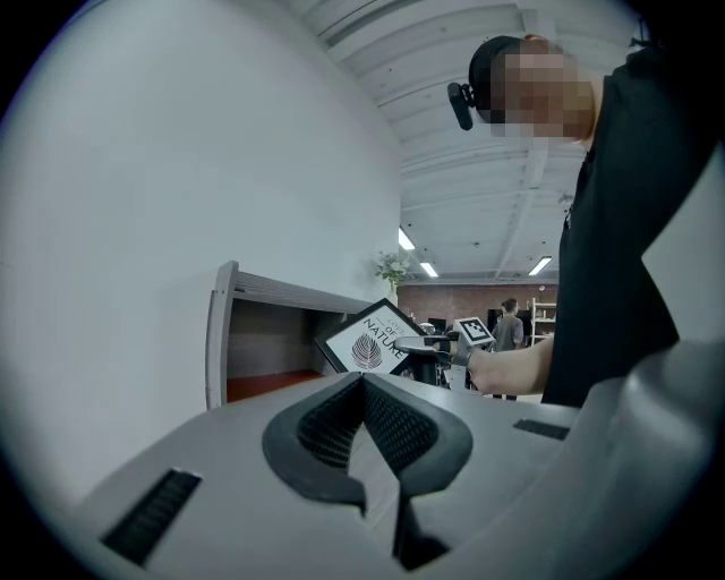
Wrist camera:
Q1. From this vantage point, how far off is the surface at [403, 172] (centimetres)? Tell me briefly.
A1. Looks like 185.7 cm.

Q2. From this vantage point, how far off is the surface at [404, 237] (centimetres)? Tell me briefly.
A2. Looks like 269.9 cm.

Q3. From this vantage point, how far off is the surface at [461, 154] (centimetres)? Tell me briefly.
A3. Looks like 141.3 cm.

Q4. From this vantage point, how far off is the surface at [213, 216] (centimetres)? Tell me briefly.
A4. Looks like 30.5 cm.

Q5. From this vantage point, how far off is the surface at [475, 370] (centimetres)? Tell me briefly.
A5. Looks like 26.0 cm.

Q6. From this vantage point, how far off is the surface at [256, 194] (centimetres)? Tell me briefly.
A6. Looks like 38.9 cm.

